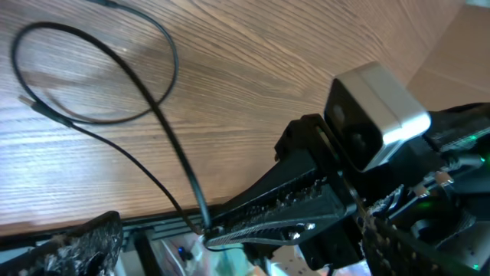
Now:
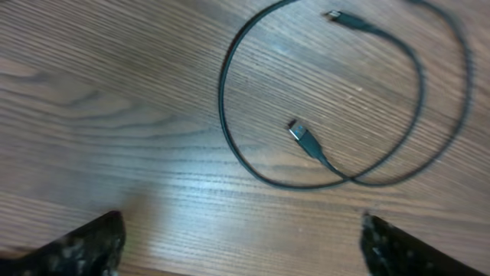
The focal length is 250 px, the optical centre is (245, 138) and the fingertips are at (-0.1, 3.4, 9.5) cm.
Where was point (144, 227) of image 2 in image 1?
out of view
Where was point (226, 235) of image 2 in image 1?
[45, 180]
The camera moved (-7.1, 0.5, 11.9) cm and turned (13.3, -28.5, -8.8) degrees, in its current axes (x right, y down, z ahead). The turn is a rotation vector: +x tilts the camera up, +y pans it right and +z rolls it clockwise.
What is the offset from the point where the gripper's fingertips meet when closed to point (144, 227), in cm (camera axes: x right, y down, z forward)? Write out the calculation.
In image 1: out of view, so can't triangulate
Estimated depth ≈ 25.4 cm
Right of the camera = (x - centre x) × depth / focal length = (144 - 245) × 25.4 / 250 = -10.3 cm
Down from the camera = (y - centre y) × depth / focal length = (227 - 138) × 25.4 / 250 = 9.0 cm
From the fingertips = (right, down, depth) - fingertips = (-10.3, 9.0, 25.4) - (-0.1, 3.4, 9.5) = (-10.2, 5.6, 15.9) cm
Between the fingers? no
